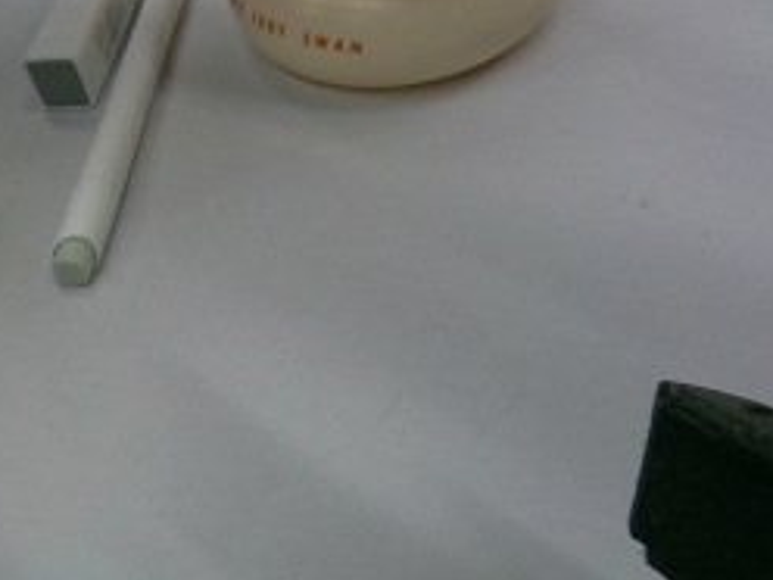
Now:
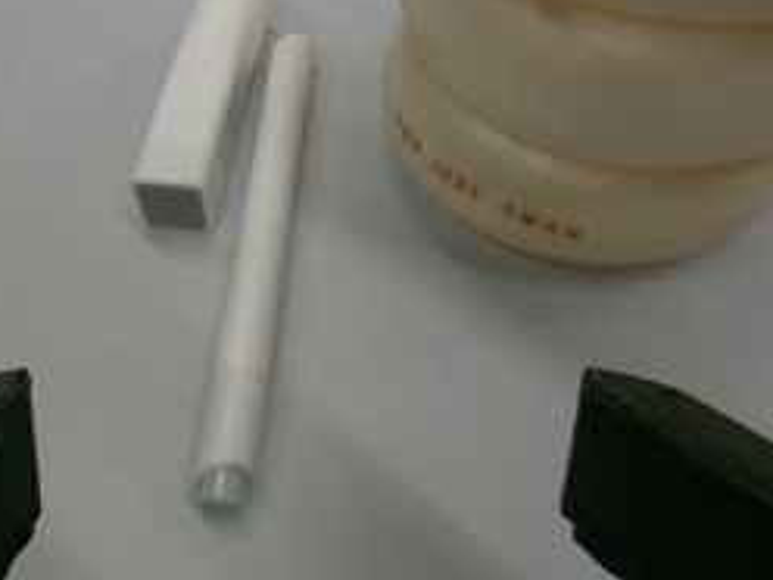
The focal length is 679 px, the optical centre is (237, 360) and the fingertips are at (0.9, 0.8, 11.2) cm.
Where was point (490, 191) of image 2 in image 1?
[291, 24]
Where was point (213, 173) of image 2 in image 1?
[91, 52]
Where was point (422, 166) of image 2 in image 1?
[247, 23]
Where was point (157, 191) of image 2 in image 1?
[44, 70]
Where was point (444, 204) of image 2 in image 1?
[271, 56]
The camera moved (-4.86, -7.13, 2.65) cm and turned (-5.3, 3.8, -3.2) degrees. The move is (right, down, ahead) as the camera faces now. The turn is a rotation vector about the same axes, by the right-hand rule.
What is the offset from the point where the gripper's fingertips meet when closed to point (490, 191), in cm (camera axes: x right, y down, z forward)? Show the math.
In image 1: (291, 24)
Lens distortion: small
With the camera's turn undone = (291, 24) rotated by (5.3, -3.8, 3.2) degrees = (269, -54)
Disparity in y = -54 − 191 = -245 px
Pixels from centre = -54 − 360 = -414 px
Depth = (focal length × move down − pixels from centre × move ahead) ÷ disparity = (679 × (-7.13) − (-414) × 2.65) ÷ (-245) = (-4841.27 − (-1097.1)) ÷ (-245) = -3744.17 ÷ (-245) = 15.3 cm
Right of the camera = (x − centre x) × depth ÷ focal length = (490 − 237) × 15.3 ÷ 679 = 5.7 cm
Down from the camera = (y − centre y) × depth ÷ focal length = (191 − 360) × 15.3 ÷ 679 = -3.8 cm
From the fingertips = (right, down, depth) − fingertips = (5.7, -3.8, 15.3) − (0.9, 0.8, 11.2) = (4.8, -4.6, 4.1) cm
Between the fingers? no
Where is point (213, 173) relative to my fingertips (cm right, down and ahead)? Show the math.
In image 1: (91, 52)
Lens distortion: small
With the camera's turn undone = (91, 52) rotated by (5.3, -3.8, 3.2) degrees = (55, -43)
Disparity in y = -43 − 173 = -216 px
Pixels from centre = -43 − 360 = -403 px
Depth = (focal length × move down − pixels from centre × move ahead) ÷ disparity = (679 × (-7.13) − (-403) × 2.65) ÷ (-216) = (-4841.27 − (-1067.95)) ÷ (-216) = -3773.32 ÷ (-216) = 17.5 cm
Right of the camera = (x − centre x) × depth ÷ focal length = (213 − 237) × 17.5 ÷ 679 = -0.6 cm
Down from the camera = (y − centre y) × depth ÷ focal length = (173 − 360) × 17.5 ÷ 679 = -4.8 cm
From the fingertips = (right, down, depth) − fingertips = (-0.6, -4.8, 17.5) − (0.9, 0.8, 11.2) = (-1.5, -5.6, 6.3) cm
Between the fingers? no
